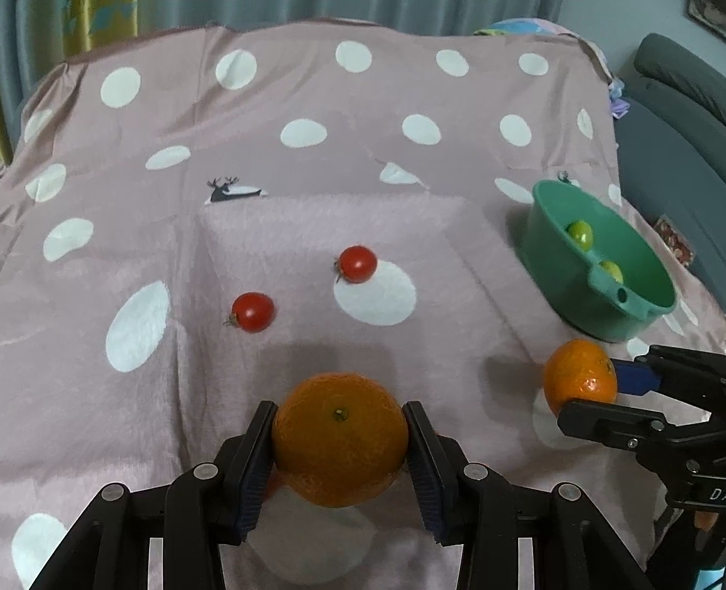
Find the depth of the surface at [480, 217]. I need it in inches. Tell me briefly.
Around 12.4 inches.
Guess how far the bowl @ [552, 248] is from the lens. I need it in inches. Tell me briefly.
I'd say 10.3 inches.
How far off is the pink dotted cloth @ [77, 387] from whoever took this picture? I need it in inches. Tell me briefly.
I'd estimate 6.2 inches.
